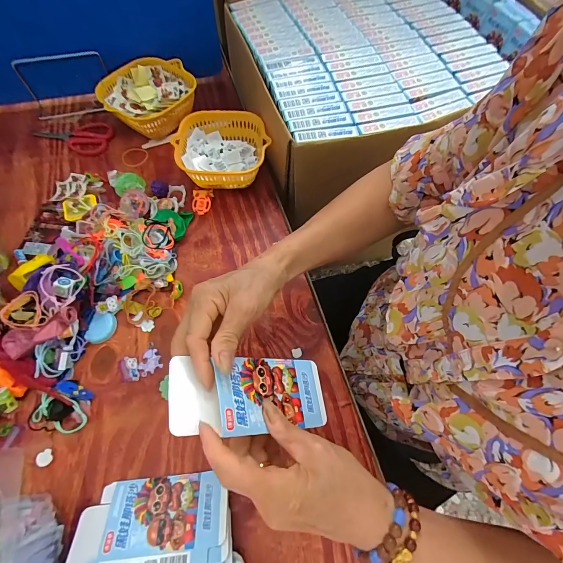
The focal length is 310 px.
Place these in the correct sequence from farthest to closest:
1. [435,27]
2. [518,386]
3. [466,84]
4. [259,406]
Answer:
[435,27] → [466,84] → [259,406] → [518,386]

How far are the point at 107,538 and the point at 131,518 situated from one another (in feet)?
0.076

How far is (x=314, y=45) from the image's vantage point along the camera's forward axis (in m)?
0.497

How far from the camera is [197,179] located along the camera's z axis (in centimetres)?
48.8

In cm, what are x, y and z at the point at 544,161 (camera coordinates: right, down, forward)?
(14.4, -6.6, 17.0)

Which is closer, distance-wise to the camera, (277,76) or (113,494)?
(113,494)

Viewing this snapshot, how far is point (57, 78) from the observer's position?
1.936 ft

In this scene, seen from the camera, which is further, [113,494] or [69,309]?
[69,309]

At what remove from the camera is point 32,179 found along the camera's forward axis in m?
0.521

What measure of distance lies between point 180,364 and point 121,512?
18.5cm

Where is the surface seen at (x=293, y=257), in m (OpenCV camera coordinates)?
(0.013, -0.024, 0.320)

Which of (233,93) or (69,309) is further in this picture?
(233,93)

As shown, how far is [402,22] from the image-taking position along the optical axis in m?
0.536

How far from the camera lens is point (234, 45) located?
49.1 cm

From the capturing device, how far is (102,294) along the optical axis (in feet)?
1.385

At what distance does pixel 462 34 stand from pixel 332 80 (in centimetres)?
25.6

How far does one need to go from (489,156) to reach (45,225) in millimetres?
571

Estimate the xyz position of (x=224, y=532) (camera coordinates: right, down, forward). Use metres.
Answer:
(-0.055, 0.244, 0.303)

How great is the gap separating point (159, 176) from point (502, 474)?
56.0 centimetres

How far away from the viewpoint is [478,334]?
8.91 inches

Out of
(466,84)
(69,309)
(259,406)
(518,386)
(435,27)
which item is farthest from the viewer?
(435,27)

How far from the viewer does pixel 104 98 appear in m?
0.531

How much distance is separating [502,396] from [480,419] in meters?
0.030
